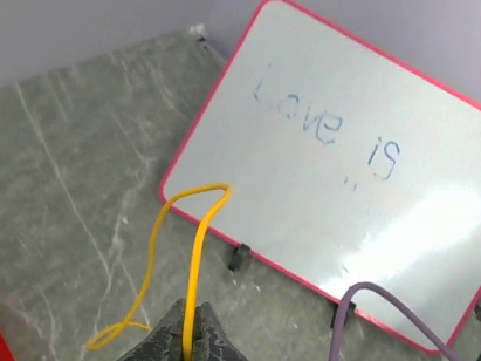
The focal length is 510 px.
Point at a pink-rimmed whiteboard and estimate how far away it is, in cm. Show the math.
Location: (386, 179)
Endpoints: (298, 281), (415, 71)
Span in the image = √((415 − 298)² + (281 − 71)²) = 240 px
Actual span ≈ 29.6 cm
Distance = focal length × actual span ÷ span in the image = 510 × 29.6 ÷ 240 = 62.9 cm
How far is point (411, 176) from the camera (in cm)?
62.6
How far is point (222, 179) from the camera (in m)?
0.640
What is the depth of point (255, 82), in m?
0.631
